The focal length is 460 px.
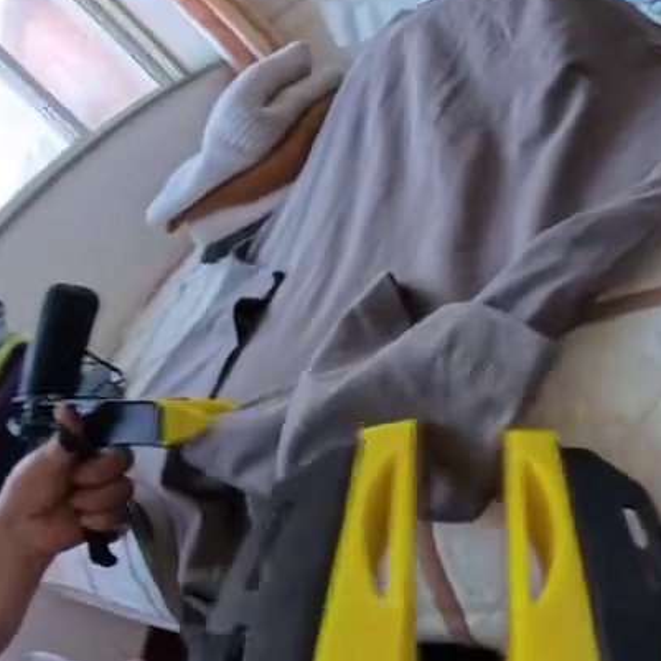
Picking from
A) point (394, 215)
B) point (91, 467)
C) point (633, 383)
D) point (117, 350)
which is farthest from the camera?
point (117, 350)

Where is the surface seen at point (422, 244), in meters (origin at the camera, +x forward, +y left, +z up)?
(0.308, -0.058, 0.058)

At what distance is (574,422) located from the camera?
156mm

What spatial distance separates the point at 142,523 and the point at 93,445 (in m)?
0.088

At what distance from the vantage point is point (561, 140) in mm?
280

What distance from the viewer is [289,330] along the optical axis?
0.372 meters

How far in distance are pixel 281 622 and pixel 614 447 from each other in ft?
0.438

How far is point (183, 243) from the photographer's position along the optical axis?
1.625 meters

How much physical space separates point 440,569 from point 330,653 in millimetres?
119

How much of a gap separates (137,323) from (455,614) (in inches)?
47.77

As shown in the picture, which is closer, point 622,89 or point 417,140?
point 622,89

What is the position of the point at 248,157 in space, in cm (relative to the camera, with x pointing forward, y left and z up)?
(70.8, 13.0, 26.0)

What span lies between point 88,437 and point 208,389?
0.149 meters

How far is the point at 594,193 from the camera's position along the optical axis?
0.238 meters

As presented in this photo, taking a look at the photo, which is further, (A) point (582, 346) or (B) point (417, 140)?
(B) point (417, 140)

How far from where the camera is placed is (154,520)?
1.103 feet

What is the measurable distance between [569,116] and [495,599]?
0.313 meters

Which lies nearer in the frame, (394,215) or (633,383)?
(633,383)

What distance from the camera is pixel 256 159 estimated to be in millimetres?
712

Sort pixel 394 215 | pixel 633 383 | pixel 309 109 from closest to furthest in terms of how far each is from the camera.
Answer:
1. pixel 633 383
2. pixel 394 215
3. pixel 309 109

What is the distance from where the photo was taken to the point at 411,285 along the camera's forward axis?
11.29 inches

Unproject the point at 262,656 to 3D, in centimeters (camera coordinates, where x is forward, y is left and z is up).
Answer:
(6.2, 1.4, -4.9)

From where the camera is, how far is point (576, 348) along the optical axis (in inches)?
6.94
